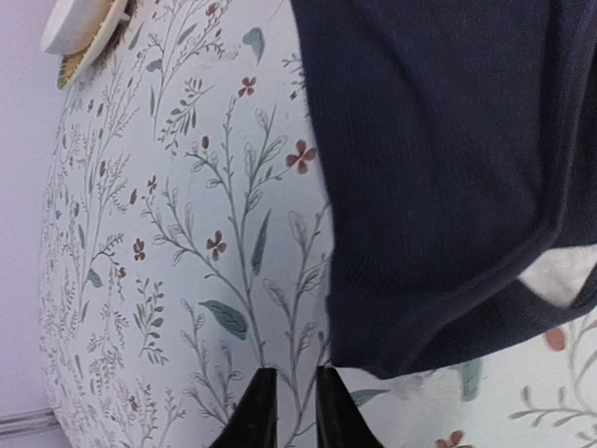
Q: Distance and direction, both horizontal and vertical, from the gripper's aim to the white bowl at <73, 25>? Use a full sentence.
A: Lining up the fingers on the white bowl at <73, 25> means moving them 232 millimeters left and 169 millimeters up.
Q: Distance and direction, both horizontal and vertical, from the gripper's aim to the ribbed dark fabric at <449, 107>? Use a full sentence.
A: Lining up the fingers on the ribbed dark fabric means moving them 51 millimeters right and 80 millimeters up.
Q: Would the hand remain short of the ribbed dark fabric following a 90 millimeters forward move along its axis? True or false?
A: false
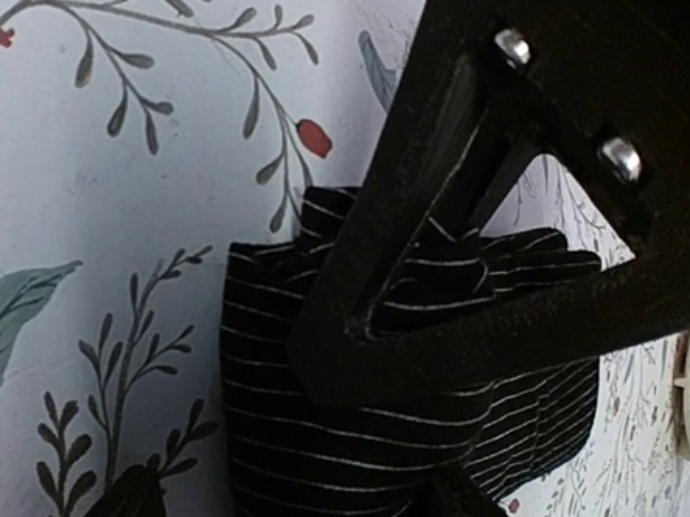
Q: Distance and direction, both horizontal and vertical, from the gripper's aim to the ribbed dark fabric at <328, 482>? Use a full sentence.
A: Lining up the fingers on the ribbed dark fabric means moving them 6 millimeters right and 9 millimeters up.
